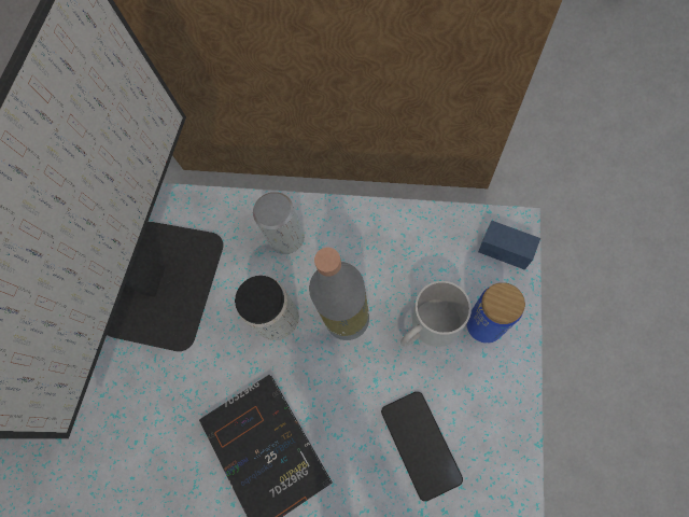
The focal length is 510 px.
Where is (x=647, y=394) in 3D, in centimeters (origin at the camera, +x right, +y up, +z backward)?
(80.5, -36.2, -136.1)

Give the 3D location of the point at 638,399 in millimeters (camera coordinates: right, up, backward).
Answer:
(781, -373, -1359)

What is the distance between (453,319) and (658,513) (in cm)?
89.9

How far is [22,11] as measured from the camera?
2013 mm

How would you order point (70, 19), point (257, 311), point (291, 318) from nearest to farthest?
point (70, 19) < point (257, 311) < point (291, 318)

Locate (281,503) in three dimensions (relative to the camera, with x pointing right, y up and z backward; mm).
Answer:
(-94, -367, -767)

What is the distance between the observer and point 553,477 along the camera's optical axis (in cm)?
131.4

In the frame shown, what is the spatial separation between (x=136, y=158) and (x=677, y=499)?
145.5 cm

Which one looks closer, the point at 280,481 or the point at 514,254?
the point at 280,481

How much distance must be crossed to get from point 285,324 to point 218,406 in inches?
7.20

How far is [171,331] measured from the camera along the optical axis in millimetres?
878

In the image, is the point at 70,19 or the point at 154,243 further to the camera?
the point at 154,243

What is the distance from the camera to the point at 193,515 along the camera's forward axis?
0.787m

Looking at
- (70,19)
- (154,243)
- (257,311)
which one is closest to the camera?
(70,19)

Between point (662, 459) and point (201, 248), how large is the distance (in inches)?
49.34

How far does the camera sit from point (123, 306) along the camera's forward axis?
900 millimetres

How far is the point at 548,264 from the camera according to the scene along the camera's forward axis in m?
1.501

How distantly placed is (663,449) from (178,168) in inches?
64.40

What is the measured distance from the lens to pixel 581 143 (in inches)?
63.90

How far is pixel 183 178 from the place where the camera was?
1.700 m

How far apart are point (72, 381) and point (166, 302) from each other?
225 mm

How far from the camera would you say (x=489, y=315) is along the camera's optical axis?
2.308 ft
